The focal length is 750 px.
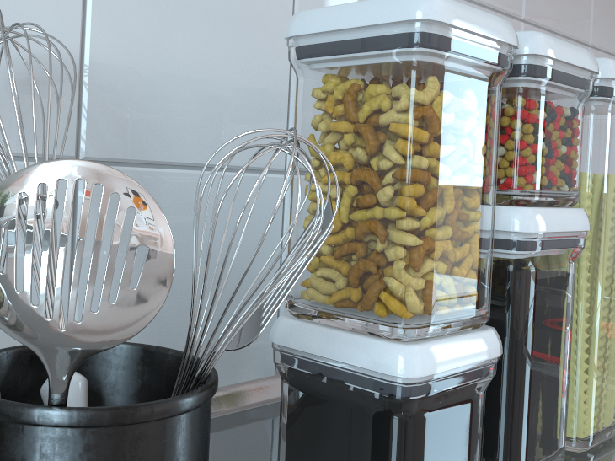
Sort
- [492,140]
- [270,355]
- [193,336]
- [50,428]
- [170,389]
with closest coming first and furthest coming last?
[50,428] < [193,336] < [170,389] < [492,140] < [270,355]

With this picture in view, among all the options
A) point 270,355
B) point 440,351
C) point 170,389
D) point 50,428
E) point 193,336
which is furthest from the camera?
point 270,355

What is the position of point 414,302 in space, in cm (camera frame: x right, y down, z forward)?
(5, 3, 36)

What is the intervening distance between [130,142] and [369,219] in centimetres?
19

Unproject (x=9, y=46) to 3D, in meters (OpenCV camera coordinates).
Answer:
(-0.17, -0.10, 0.41)

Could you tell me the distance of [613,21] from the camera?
104 cm

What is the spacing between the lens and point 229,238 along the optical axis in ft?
1.79

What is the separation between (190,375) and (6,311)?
0.11 m

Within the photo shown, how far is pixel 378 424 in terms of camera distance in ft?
1.19

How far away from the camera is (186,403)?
0.82 ft

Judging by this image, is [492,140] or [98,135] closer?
[492,140]

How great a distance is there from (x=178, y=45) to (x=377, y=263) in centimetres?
23

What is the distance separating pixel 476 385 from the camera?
397 mm

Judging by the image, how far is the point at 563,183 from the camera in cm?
46

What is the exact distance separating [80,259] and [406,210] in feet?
0.61

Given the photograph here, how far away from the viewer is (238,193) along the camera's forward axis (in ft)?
1.80

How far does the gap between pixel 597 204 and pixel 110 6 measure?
340 millimetres

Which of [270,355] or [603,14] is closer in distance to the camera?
[270,355]

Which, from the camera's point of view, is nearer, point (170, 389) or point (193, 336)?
point (193, 336)

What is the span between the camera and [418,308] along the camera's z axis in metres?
0.36

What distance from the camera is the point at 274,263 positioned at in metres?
0.23

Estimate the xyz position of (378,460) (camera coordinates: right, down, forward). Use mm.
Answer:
(33, 108, 364)

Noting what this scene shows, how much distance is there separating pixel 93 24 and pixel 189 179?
0.41 ft
